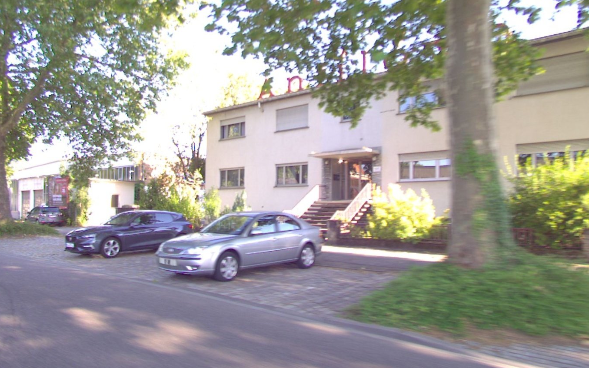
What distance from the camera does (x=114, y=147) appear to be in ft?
83.6

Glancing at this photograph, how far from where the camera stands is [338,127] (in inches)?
915

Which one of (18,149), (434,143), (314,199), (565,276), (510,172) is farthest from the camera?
(18,149)

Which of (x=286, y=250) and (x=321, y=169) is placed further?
(x=321, y=169)

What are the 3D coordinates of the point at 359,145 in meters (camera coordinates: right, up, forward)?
(3.26, 1.90, 22.42)

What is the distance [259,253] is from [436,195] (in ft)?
41.3

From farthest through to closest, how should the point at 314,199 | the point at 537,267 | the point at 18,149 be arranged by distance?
the point at 18,149, the point at 314,199, the point at 537,267

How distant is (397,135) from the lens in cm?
2118

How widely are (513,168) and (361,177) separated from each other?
943cm

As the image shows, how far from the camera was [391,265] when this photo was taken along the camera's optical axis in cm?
1088

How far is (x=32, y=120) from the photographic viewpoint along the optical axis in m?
23.1

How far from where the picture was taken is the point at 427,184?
794 inches

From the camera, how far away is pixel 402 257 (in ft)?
39.6

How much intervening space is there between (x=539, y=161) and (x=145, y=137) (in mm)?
22682

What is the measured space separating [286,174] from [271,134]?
2509 mm

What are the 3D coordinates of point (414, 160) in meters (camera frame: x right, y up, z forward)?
(6.66, 1.23, 24.74)

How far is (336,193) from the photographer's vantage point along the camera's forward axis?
23893 millimetres

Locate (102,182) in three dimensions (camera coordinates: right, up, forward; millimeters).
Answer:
(-15817, 98, 34849)

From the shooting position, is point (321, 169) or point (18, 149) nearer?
point (321, 169)

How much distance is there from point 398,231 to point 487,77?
873cm

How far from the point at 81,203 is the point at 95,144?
652 centimetres

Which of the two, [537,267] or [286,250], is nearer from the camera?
[537,267]

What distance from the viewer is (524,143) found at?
58.8 feet
